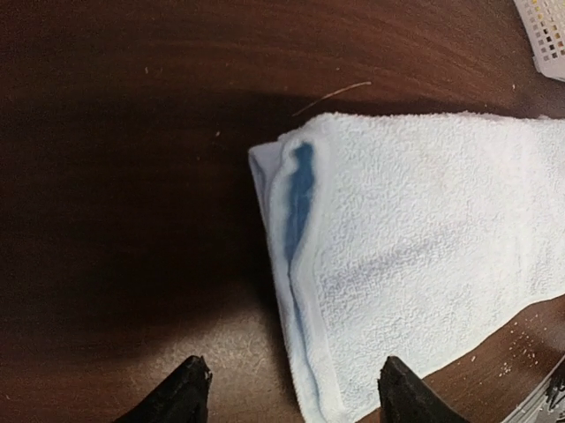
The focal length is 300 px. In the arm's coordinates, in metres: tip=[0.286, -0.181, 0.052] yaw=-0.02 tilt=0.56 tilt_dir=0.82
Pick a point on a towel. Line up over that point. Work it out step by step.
Towel: at (415, 228)
Going straight down, the gripper lands at: (256, 329)
Offset right in the picture ≈ 0.082 m
Offset up in the picture ≈ 0.048 m
Picture right, in the arm's axes = (cos(yaw), sin(yaw)) = (cos(-0.02), sin(-0.02)) = (1.000, -0.020)
Picture up, in the arm's axes = (-sin(yaw), cos(yaw)) = (0.020, 1.000)
Move = offset right · picture right + offset up · picture up = 0.082 · (1.000, -0.020) + 0.048 · (0.020, 1.000) = (0.083, 0.046) m
New position = tip + move = (0.286, -0.181) + (0.083, 0.046) = (0.369, -0.135) m
Length of the move = √(0.083² + 0.046²) = 0.095 m
Lined up before moving (within 0.02 m)? 0.095 ≥ 0.02, so no
